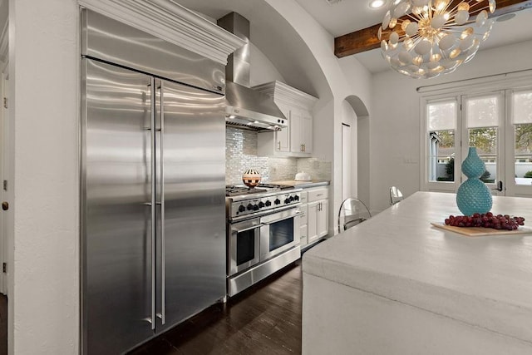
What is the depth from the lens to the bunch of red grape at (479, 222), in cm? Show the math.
Edge pixels: (445, 218), (524, 223)
Physical span across the view ≈ 34.6 cm
Apparent span = √((524 − 445)² + (223 − 218)²) = 79 px
Focal length ≈ 260 px
Depth = focal length × physical span ÷ apparent span = 260 × 34.6 ÷ 79 = 113.9 cm
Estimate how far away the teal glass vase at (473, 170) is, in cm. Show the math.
Edge pixels: (469, 147), (483, 213)
Physical span across the view ≈ 33.5 cm
Apparent span = √((483 − 469)² + (213 − 147)²) = 67 px
Depth = focal length × physical span ÷ apparent span = 260 × 33.5 ÷ 67 = 130.0 cm
